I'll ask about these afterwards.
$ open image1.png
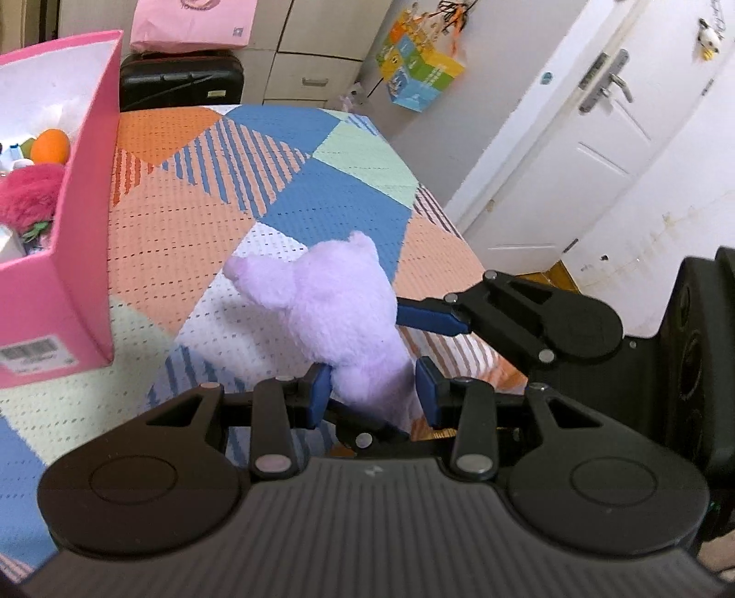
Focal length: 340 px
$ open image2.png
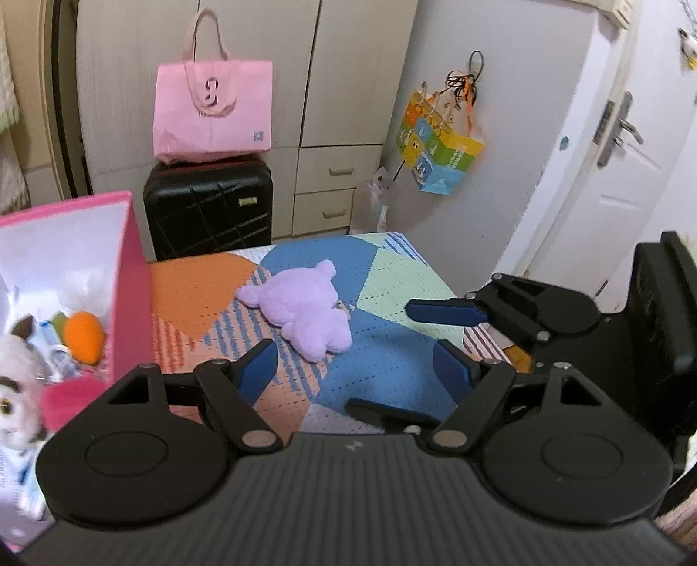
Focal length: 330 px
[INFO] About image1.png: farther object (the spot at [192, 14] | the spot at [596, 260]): the spot at [596, 260]
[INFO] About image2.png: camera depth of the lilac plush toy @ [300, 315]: 11.1 inches
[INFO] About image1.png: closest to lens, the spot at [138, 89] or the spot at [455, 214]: the spot at [138, 89]
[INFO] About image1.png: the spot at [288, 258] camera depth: 10.4 inches
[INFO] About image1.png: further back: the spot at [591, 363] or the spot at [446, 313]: the spot at [446, 313]
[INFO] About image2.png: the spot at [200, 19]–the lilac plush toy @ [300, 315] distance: 33.2 inches
